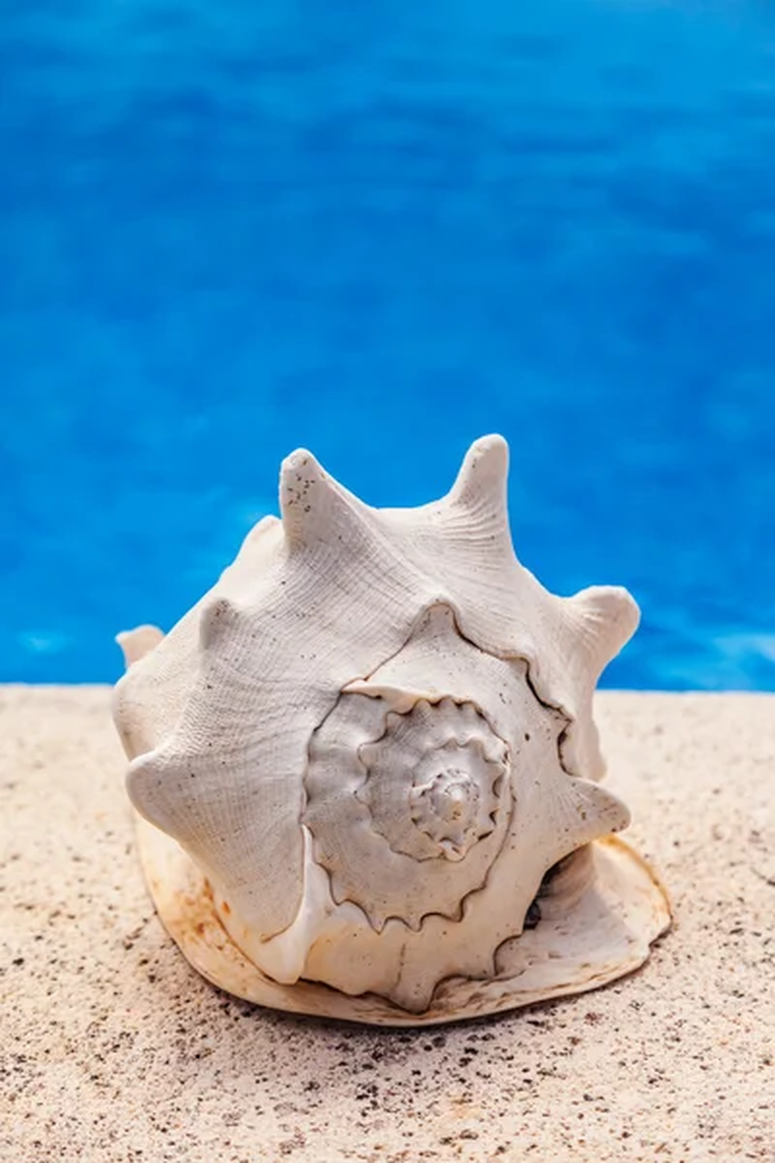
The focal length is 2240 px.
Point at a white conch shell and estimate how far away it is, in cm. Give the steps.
Position in the image: (382, 762)
Edges: (289, 460), (464, 1012)
Span in pixels = √((464 - 289)² + (1012 - 460)²) = 579 px
True span ≈ 16.0 cm
Distance = focal length × true span / span in pixels = 2240 × 16.0 / 579 = 61.9 cm
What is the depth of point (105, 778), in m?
0.807
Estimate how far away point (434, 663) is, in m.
0.616
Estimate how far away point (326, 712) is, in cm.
60.4
